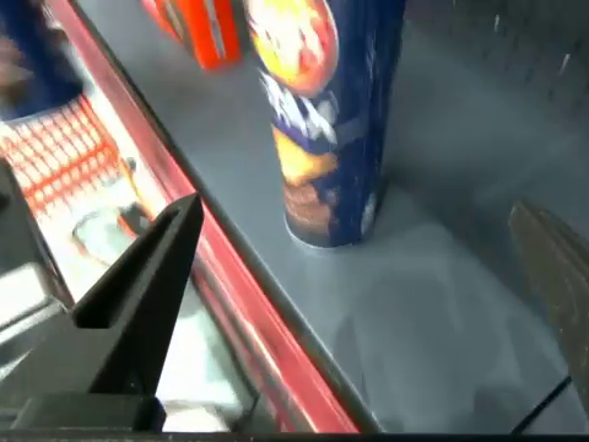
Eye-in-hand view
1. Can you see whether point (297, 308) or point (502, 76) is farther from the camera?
point (502, 76)
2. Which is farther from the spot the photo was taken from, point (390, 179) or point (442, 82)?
point (442, 82)
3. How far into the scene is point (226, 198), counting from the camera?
32.8 cm
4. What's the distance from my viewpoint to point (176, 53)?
44.0 cm
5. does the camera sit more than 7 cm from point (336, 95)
yep
